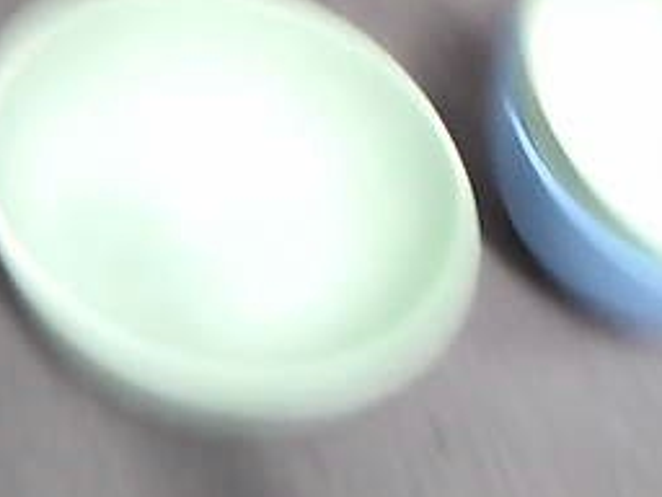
In terms of distance to the camera, between pixel (614, 42) and pixel (347, 210) the larger belongs to pixel (614, 42).
The range from the camera to pixel (115, 309) is 34.7 centimetres.
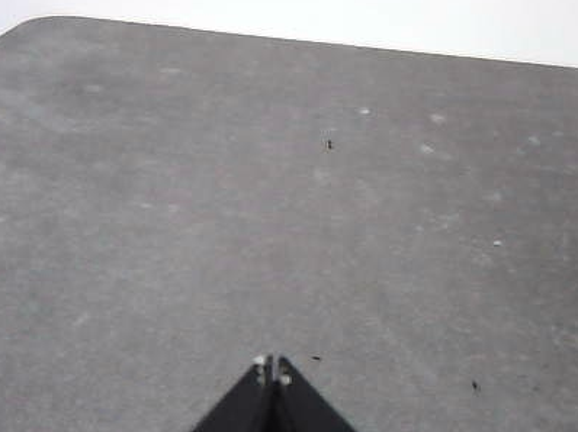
In terms of distance to the camera, between pixel (237, 431) and pixel (558, 389) the larger belongs to pixel (558, 389).
The range from the camera to pixel (513, 241) is 41.3 centimetres.
